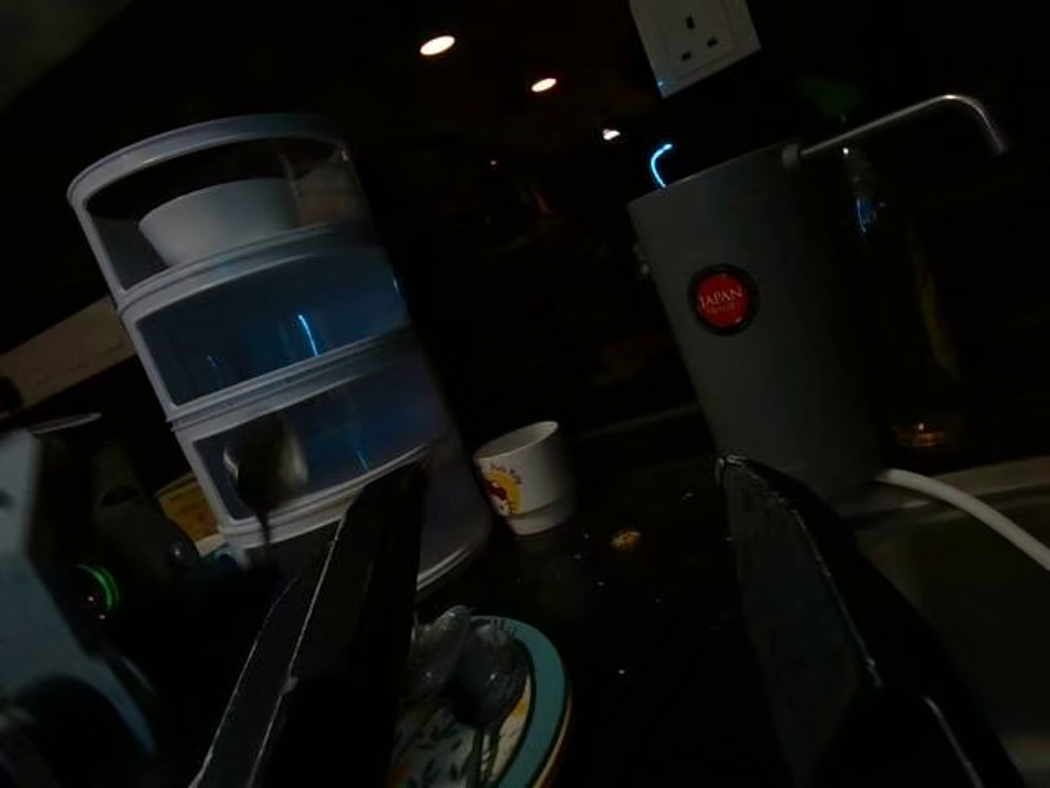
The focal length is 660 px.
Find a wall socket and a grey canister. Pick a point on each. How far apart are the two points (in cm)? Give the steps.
Wall socket: pixel (691, 36), depth ≈ 52.5 cm
Grey canister: pixel (734, 242), depth ≈ 42.3 cm
Offset across the image ≈ 18.1 cm
Depth offset = 52.5 - 42.3 = 10.2 cm
Total distance = √(offset across the image² + depth offset²) = √(18.1² + 10.2²) = 20.8 cm
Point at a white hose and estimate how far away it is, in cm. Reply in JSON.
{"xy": [894, 476], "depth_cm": 44.9}
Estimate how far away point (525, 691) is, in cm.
32.4
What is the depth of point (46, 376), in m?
0.877
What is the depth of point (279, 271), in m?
0.532
